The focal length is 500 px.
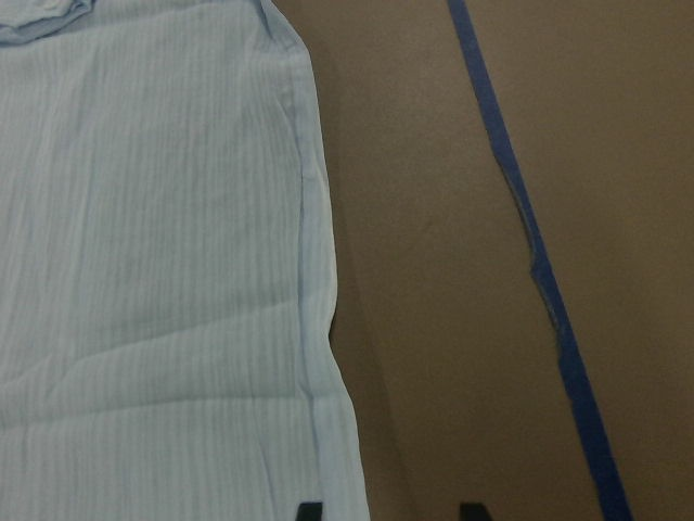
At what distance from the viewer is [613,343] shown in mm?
205

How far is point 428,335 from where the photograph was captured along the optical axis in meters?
0.217

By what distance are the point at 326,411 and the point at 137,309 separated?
0.106 metres

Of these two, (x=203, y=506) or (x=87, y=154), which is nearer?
(x=203, y=506)

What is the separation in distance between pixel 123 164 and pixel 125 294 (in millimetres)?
78

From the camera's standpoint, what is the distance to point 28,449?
22.1 cm

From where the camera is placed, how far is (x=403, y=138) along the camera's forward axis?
0.259 metres

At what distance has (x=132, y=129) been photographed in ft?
0.934

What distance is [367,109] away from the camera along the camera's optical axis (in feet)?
0.886

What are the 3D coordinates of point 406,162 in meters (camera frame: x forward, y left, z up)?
(0.253, -0.029, 0.049)

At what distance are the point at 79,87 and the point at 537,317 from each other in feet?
0.946

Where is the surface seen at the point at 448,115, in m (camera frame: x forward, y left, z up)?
(0.261, -0.052, 0.074)

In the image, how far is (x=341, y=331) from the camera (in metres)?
0.223

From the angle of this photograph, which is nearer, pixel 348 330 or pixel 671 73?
pixel 348 330

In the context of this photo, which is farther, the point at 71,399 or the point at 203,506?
the point at 71,399

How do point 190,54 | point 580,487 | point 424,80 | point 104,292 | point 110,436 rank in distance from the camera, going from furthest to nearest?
point 190,54
point 424,80
point 104,292
point 110,436
point 580,487

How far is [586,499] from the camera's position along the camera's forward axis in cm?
18.5

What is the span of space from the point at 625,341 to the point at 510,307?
0.153 feet

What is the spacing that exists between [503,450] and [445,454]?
2.3 centimetres

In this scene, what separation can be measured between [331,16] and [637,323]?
0.771 ft

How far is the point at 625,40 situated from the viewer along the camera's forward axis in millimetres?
264

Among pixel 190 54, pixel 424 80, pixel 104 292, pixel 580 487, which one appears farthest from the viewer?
pixel 190 54

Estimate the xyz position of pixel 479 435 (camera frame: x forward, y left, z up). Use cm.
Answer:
(19.9, -5.2, -7.0)
